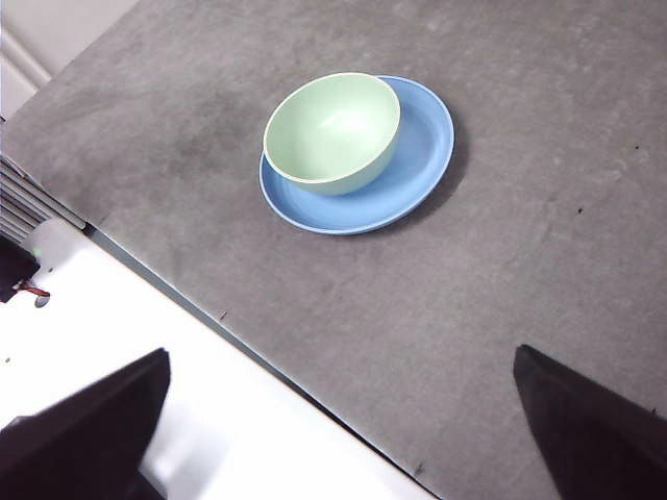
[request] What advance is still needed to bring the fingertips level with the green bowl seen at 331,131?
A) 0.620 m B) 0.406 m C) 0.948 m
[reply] B
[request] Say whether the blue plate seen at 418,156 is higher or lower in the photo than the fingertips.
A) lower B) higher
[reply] B
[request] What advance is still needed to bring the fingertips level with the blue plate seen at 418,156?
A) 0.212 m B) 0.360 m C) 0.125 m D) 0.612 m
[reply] B
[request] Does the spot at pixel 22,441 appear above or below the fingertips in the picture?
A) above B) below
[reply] B
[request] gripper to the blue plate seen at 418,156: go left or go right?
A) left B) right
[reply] B
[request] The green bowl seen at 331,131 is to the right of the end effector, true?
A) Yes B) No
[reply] B
